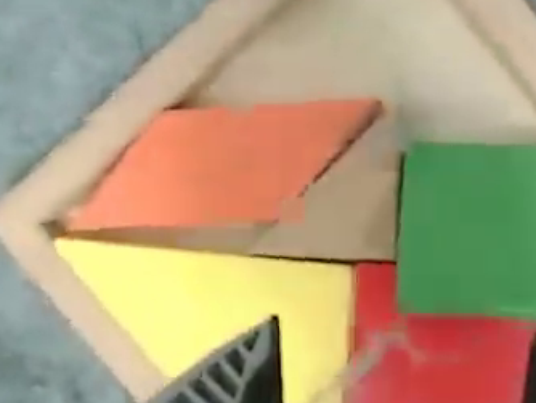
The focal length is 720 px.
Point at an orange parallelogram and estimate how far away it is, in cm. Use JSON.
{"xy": [220, 166], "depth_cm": 16.0}
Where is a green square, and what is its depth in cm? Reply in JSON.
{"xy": [488, 230], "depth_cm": 15.0}
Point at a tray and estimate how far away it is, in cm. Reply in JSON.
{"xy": [525, 60], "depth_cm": 15.1}
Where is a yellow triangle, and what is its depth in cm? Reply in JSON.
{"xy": [180, 294], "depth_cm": 16.3}
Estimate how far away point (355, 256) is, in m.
0.164
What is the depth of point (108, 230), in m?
0.166
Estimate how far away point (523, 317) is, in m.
0.149
